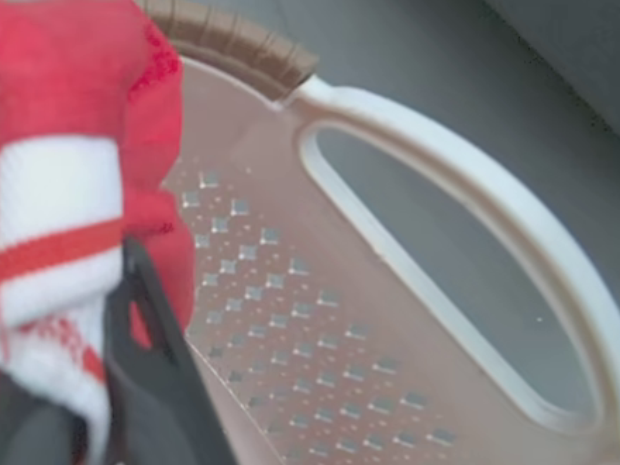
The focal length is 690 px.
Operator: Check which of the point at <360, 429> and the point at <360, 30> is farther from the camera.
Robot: the point at <360, 30>
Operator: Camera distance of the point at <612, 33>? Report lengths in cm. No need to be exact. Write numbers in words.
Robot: thirty-two centimetres
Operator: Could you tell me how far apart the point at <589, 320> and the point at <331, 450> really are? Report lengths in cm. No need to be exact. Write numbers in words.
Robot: twelve centimetres
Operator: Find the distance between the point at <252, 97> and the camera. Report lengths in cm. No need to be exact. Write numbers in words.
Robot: seventeen centimetres
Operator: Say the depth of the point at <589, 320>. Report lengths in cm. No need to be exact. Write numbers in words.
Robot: sixteen centimetres
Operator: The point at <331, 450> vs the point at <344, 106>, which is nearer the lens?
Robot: the point at <344, 106>
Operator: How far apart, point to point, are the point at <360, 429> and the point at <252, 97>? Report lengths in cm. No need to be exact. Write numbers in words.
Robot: twelve centimetres
